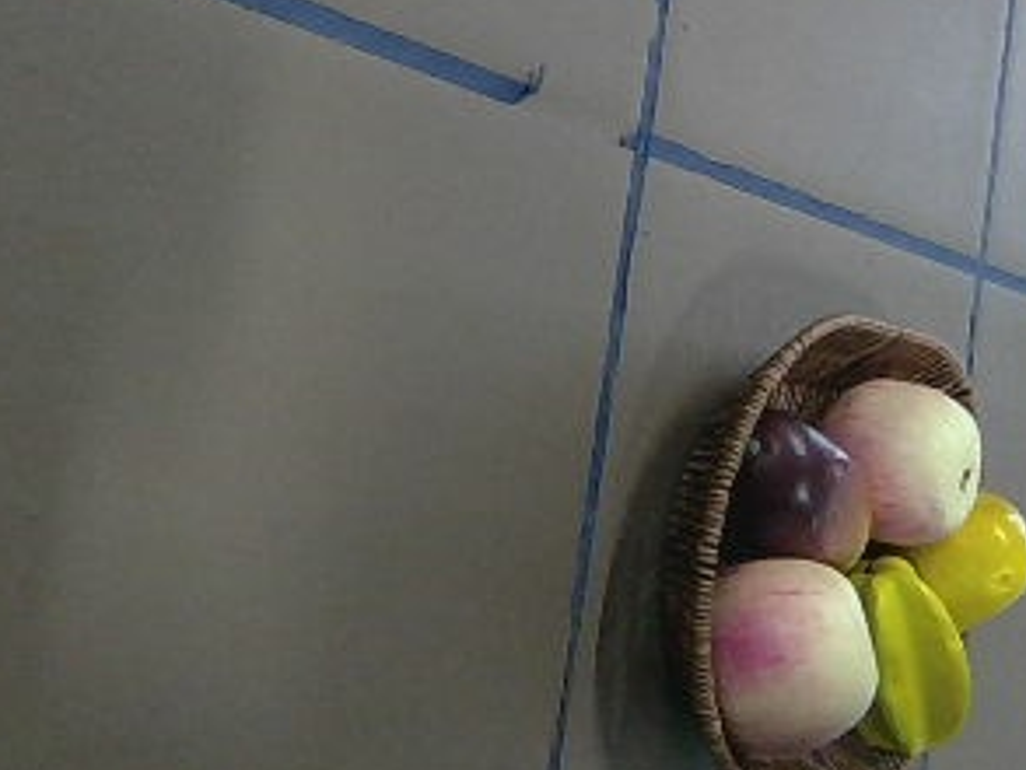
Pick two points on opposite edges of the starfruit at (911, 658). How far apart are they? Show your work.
Real size ≈ 9.4 cm
Edge pixels: (907, 560), (916, 752)
Apparent size = √((916 - 907)² + (752 - 560)²) = 192 px
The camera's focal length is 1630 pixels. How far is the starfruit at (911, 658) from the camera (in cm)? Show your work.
Depth = focal length × real size / apparent size = 1630 × 9.4 / 192 = 79.8 cm
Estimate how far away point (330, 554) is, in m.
0.56
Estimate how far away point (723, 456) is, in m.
0.69
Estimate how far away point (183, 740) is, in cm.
50.7
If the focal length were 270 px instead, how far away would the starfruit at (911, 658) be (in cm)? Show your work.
Depth = focal length × real size / apparent size = 270 × 9.4 / 192 = 13.2 cm
